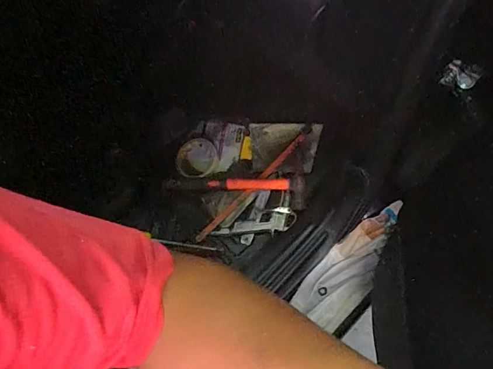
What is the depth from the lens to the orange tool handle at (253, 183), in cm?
75.0
